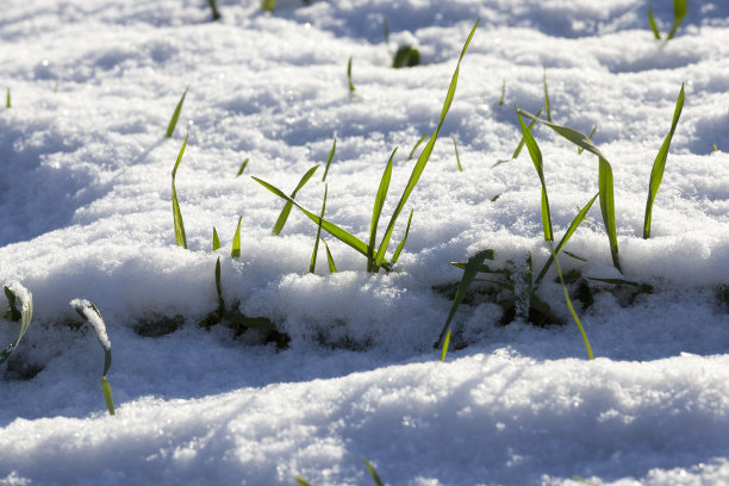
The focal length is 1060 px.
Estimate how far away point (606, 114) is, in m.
0.567
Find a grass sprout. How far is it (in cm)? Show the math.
Location: (660, 166)
Edge pixels: (643, 238), (683, 85)
Size in the image = sqrt((683 - 643)^2 + (238 - 85)^2) = 158 px
Real size: about 6.4 cm
Distance from the camera = focal length * real size / size in the image = 1060 * 6.4 / 158 = 42.9 cm
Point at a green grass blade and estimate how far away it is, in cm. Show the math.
Location: (423, 154)
Edge pixels: (378, 263), (478, 20)
Size in the image = sqrt((478 - 378)^2 + (263 - 20)^2) = 263 px
Real size: about 10.7 cm
Distance from the camera = focal length * real size / size in the image = 1060 * 10.7 / 263 = 43.1 cm
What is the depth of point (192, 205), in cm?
49.9
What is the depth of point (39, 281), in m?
0.431
